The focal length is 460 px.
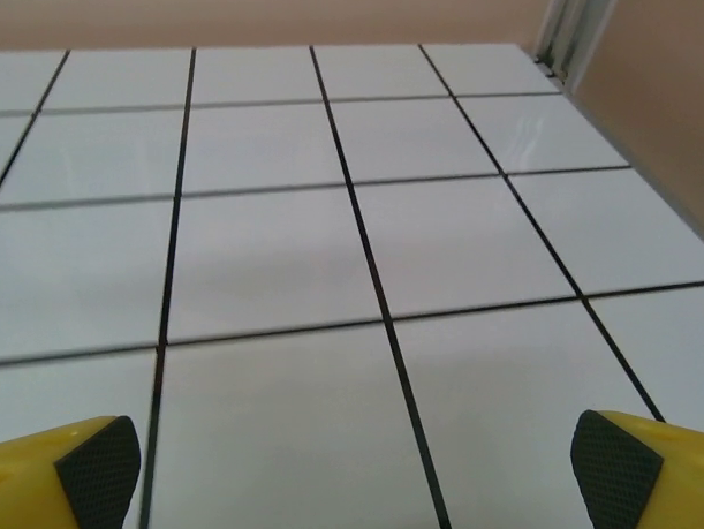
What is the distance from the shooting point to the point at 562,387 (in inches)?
7.66

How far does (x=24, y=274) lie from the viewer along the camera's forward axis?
215 millimetres

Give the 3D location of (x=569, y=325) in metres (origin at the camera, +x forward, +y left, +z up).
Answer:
(0.217, -0.104, -0.029)

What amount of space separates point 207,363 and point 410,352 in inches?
3.45

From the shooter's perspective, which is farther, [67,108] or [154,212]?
[67,108]

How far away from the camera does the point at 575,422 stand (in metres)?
0.184

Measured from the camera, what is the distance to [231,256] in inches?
9.15

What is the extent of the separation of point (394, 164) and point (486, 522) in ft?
0.686

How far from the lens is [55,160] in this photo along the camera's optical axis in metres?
0.274

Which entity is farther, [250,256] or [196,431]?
[250,256]

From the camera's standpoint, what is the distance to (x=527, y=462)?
0.172 m

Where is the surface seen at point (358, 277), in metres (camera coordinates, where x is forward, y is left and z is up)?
(0.229, -0.003, -0.006)

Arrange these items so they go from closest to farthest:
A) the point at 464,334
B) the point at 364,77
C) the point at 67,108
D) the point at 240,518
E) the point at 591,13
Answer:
the point at 240,518
the point at 464,334
the point at 67,108
the point at 364,77
the point at 591,13

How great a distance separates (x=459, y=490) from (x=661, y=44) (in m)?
0.370

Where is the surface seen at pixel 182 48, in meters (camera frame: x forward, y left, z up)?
(0.389, 0.146, 0.185)

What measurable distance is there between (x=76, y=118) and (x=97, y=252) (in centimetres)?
13.7

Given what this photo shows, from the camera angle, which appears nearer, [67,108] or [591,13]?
[67,108]

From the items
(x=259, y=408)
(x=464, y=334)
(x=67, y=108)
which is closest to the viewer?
(x=259, y=408)

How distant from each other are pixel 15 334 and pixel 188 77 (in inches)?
9.46

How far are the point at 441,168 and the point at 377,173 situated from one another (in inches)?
1.69

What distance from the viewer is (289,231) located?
248 millimetres

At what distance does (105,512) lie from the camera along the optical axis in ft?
0.266

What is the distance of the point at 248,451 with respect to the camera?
168mm
